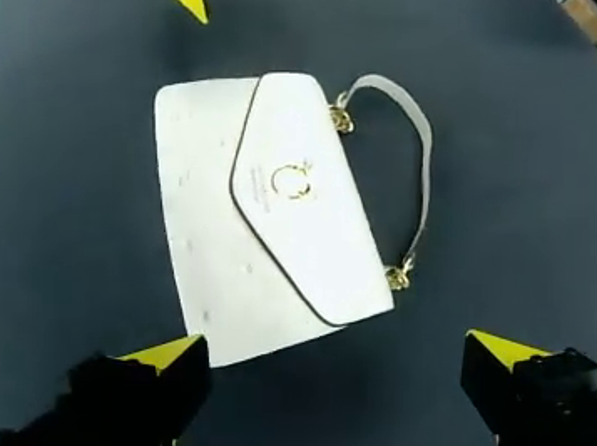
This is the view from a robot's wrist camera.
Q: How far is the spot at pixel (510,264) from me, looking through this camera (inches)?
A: Close to 11.1 in.
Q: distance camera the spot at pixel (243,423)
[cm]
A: Close to 22.9 cm.
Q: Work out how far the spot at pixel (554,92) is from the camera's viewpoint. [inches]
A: 14.5 in or so.
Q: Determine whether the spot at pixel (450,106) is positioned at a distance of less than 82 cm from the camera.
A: yes
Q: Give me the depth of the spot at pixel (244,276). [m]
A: It's 0.206 m away.
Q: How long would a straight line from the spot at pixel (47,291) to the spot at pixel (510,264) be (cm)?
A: About 41.2 cm apart.
